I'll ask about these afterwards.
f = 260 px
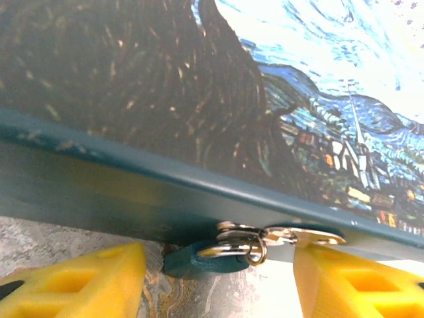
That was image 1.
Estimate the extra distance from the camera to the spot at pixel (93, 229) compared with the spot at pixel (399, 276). 2.7cm
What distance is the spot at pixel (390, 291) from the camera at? 6.3cm
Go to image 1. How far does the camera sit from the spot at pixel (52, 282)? 6.6cm
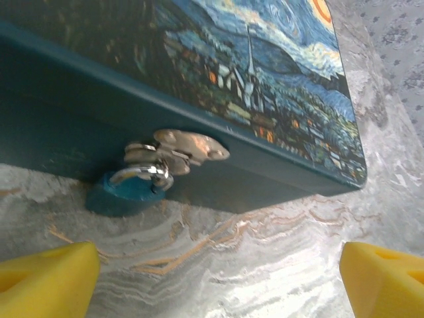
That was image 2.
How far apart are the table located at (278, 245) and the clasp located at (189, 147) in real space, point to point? 12.6cm
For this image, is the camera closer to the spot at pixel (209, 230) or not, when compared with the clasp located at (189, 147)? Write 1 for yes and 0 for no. 0
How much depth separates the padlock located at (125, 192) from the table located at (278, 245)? 7.5cm
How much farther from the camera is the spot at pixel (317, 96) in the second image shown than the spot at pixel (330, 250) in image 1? 2.7cm
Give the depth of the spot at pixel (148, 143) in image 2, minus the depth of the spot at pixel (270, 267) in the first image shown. -5.1cm
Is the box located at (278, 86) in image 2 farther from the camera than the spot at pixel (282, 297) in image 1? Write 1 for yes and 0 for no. 0
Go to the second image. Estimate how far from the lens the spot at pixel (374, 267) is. 7.4cm
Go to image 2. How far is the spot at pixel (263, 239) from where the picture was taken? 16.6cm
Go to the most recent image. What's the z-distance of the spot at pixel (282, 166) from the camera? 8.8cm
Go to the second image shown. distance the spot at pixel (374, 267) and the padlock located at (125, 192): 8.5cm
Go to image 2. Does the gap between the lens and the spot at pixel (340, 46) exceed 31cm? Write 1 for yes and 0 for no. 1
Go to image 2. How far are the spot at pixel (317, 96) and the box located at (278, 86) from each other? 2.5cm
